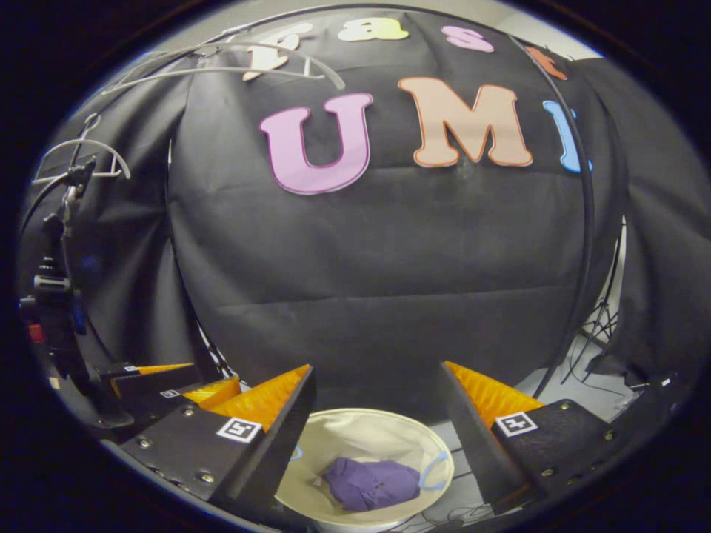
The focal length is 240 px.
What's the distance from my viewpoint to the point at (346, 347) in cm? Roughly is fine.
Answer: 61 centimetres
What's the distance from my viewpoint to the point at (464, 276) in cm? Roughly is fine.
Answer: 55 centimetres
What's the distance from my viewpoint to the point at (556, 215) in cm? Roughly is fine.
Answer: 47 centimetres
